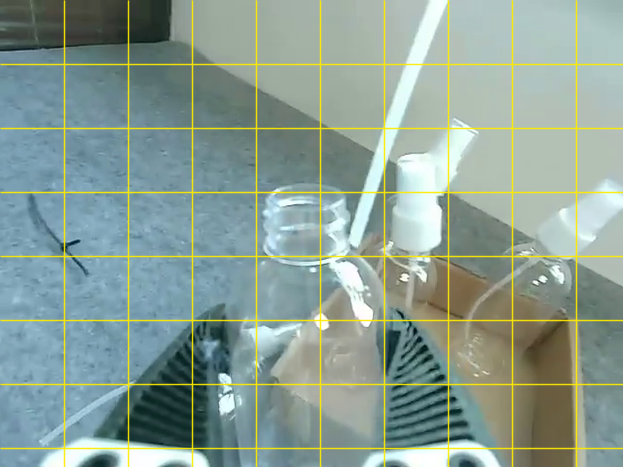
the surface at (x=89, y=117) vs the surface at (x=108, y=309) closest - the surface at (x=108, y=309)
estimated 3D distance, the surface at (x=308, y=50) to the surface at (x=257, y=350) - 518 mm
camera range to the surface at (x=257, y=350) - 108 mm
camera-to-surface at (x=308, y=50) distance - 555 mm
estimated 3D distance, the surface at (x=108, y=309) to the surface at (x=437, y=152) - 221 mm
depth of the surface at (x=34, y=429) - 211 mm
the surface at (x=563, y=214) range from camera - 229 mm
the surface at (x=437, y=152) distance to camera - 249 mm
